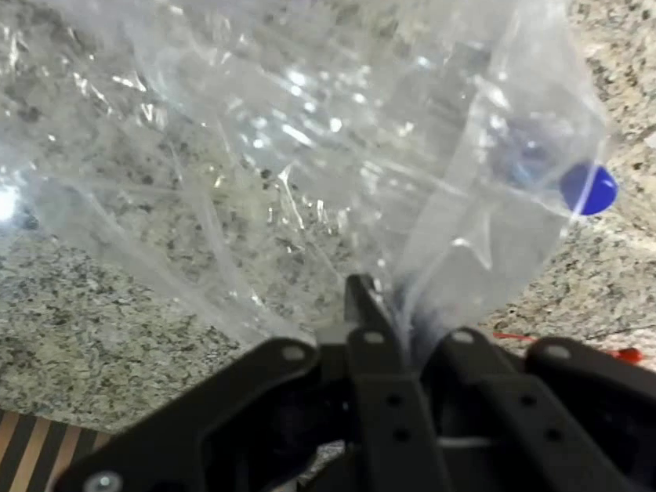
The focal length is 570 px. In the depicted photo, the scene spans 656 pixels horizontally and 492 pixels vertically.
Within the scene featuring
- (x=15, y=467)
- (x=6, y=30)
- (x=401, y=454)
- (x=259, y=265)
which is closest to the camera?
(x=401, y=454)

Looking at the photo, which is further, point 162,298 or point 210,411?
point 162,298

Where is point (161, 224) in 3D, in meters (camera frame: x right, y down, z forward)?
(-0.134, -0.017, 0.451)

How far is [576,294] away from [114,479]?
1.743ft

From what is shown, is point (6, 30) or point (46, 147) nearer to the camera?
point (6, 30)

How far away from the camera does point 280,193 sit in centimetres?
44.1

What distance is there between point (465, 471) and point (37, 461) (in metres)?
0.800

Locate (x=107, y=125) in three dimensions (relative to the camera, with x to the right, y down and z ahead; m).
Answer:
(-0.155, -0.085, 0.396)

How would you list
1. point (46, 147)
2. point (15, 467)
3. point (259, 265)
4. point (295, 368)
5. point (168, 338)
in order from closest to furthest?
1. point (295, 368)
2. point (46, 147)
3. point (259, 265)
4. point (168, 338)
5. point (15, 467)

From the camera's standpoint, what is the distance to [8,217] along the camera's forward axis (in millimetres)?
441

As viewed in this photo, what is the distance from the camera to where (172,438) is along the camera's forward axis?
0.304ft

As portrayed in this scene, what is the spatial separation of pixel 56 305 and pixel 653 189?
1.935 feet

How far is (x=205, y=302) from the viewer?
0.508 meters

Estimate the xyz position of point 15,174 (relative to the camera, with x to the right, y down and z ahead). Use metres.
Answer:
(-0.234, -0.054, 0.415)

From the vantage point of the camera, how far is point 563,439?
9.1cm

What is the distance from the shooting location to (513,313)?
0.561 m

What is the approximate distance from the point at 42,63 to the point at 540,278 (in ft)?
1.435

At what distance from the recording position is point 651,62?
0.512 metres

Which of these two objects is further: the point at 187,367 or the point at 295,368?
the point at 187,367

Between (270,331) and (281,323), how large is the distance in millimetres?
14

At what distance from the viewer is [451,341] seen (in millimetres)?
131

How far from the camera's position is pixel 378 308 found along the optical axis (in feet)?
0.491

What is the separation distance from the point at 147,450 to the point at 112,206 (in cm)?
38.0
